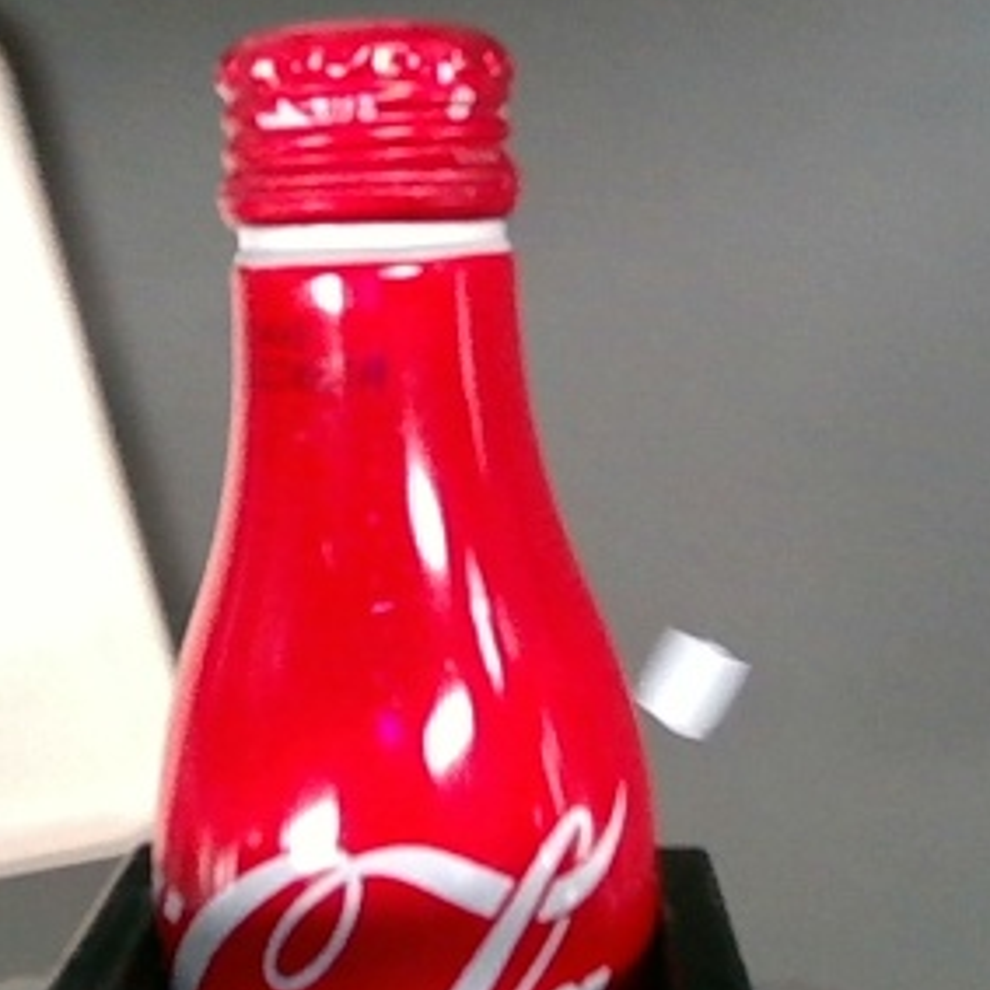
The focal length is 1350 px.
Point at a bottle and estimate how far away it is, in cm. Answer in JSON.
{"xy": [407, 851], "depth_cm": 11.4}
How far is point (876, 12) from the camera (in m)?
0.375
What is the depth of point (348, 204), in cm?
11.5
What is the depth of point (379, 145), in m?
0.115
